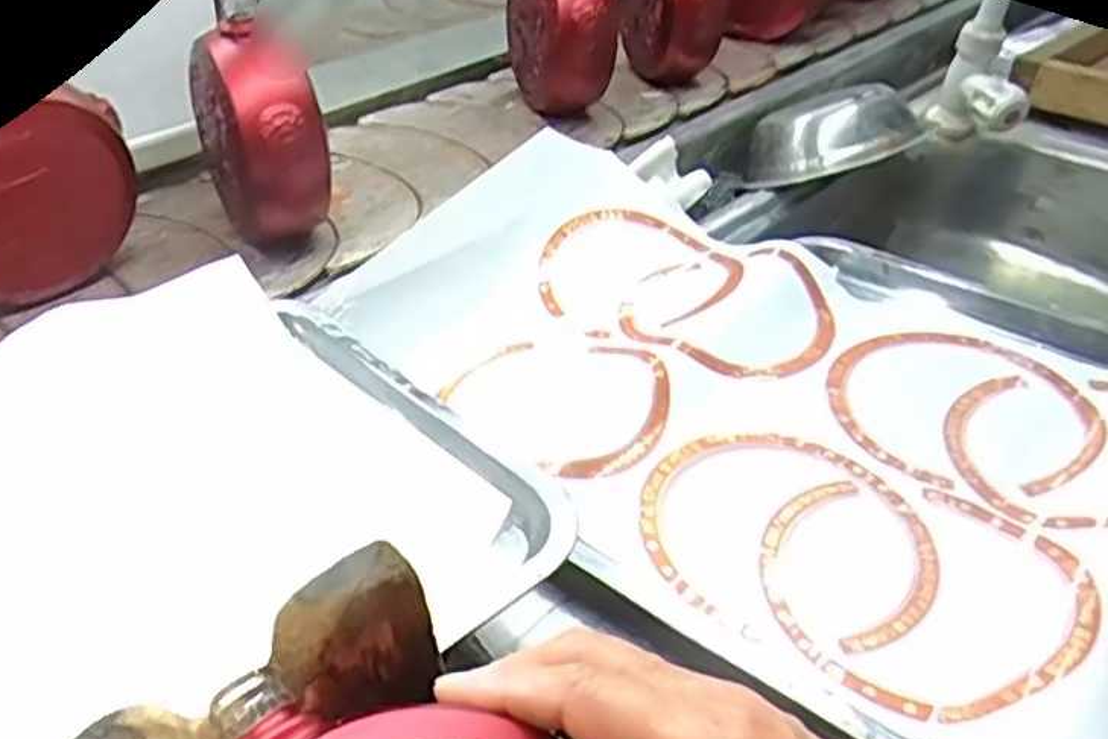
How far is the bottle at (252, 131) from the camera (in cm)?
61.8
